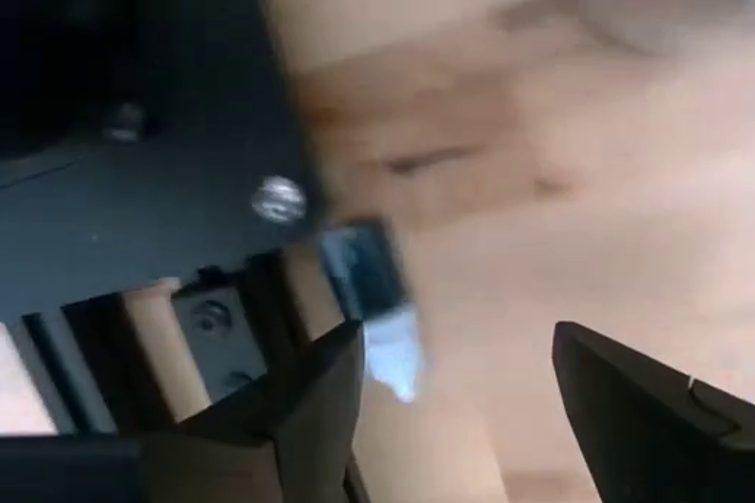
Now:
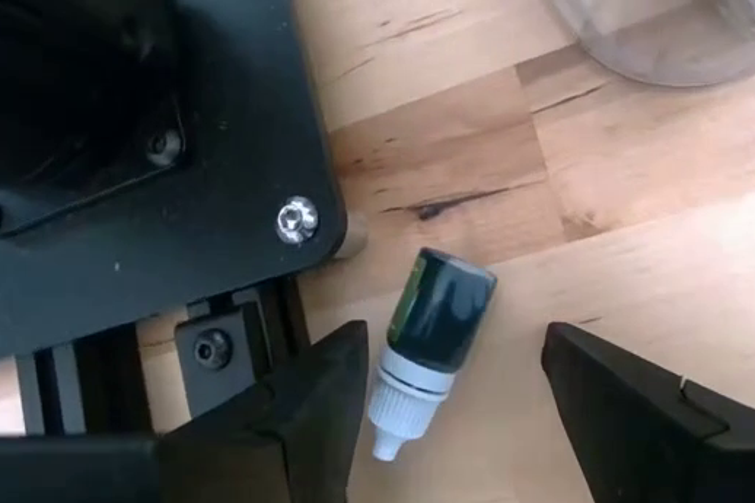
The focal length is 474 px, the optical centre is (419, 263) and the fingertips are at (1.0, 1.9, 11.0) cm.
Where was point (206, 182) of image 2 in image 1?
[176, 154]
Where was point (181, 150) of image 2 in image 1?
[143, 123]
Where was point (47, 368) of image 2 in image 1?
[41, 331]
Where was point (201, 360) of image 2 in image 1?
[204, 332]
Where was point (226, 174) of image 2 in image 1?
[201, 148]
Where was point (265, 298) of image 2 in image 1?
[253, 264]
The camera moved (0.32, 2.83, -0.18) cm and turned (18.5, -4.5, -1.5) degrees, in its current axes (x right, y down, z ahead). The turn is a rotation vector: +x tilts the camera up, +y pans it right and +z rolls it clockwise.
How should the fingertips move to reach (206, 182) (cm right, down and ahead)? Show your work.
In image 1: (176, 154)
Lens distortion: small
Corrected for the turn = (176, 154) rotated by (-18.5, 4.5, 1.5) degrees = (227, 305)
Disparity in y = 305 − 182 = 123 px
Pixels from centre = 305 − 263 = 42 px
Depth = (focal length × move down − pixels from centre × move ahead) ÷ disparity = (474 × 2.83 − 42 × (-0.18)) ÷ 123 = (1341.42 − (-7.56)) ÷ 123 = 1348.98 ÷ 123 = 11.0 cm
Right of the camera = (x − centre x) × depth ÷ focal length = (206 − 419) × 11.0 ÷ 474 = -4.9 cm
Down from the camera = (y − centre y) × depth ÷ focal length = (182 − 263) × 11.0 ÷ 474 = -1.9 cm
Offset = (right, down, depth) − fingertips = (-4.9, -1.9, 11.0) − (1.0, 1.9, 11.0) = (-5.9, -3.8, 0.0) cm
Between the fingers? no
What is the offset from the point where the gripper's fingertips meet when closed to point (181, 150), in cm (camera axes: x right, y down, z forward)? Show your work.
In image 1: (143, 123)
Lens distortion: small
Corrected for the turn = (143, 123) rotated by (-18.5, 4.5, 1.5) degrees = (202, 276)
Disparity in y = 276 − 150 = 126 px
Pixels from centre = 276 − 263 = 13 px
Depth = (focal length × move down − pixels from centre × move ahead) ÷ disparity = (474 × 2.83 − 13 × (-0.18)) ÷ 126 = (1341.42 − (-2.34)) ÷ 126 = 1343.76 ÷ 126 = 10.7 cm
Right of the camera = (x − centre x) × depth ÷ focal length = (181 − 419) × 10.7 ÷ 474 = -5.4 cm
Down from the camera = (y − centre y) × depth ÷ focal length = (150 − 263) × 10.7 ÷ 474 = -2.6 cm
Offset = (right, down, depth) − fingertips = (-5.4, -2.6, 10.7) − (1.0, 1.9, 11.0) = (-6.4, -4.5, -0.3) cm
Between the fingers? no
